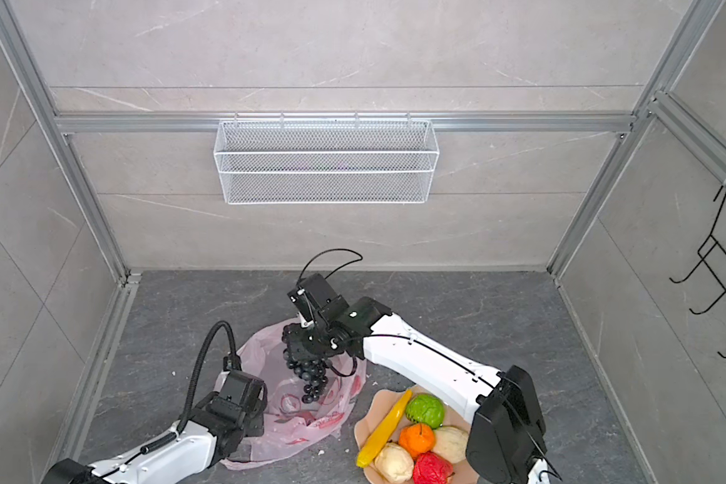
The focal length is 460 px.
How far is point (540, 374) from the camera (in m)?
1.030
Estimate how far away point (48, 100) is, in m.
0.899
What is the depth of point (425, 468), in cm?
81.6
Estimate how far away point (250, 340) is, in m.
0.942
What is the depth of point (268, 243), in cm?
120.5
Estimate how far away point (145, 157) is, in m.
1.017
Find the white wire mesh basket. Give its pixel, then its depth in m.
(282, 149), 0.938 m
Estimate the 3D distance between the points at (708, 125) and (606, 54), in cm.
22.0
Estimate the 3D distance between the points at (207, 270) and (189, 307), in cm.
13.0
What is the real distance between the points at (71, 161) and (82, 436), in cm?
58.8
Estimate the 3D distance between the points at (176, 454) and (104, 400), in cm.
52.3
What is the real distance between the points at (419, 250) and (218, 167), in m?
0.583
